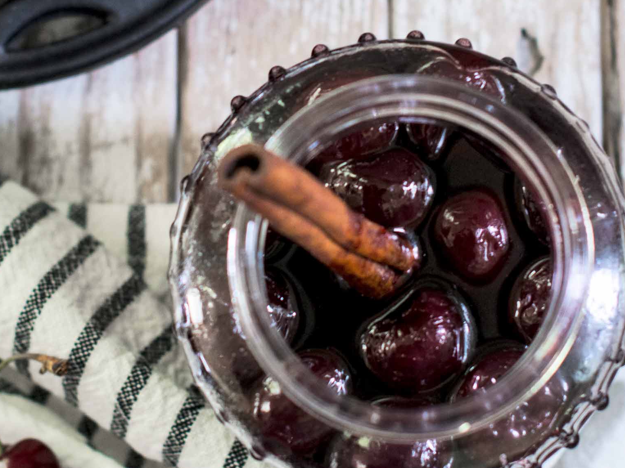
In the real world, how wide is the cinnamon stick?
1.2 cm
open gripper how much for the clear glass jar rim at column 518, row 155?
A. 7.3 cm
B. 0.8 cm
C. 1.6 cm
D. 3.4 cm
A
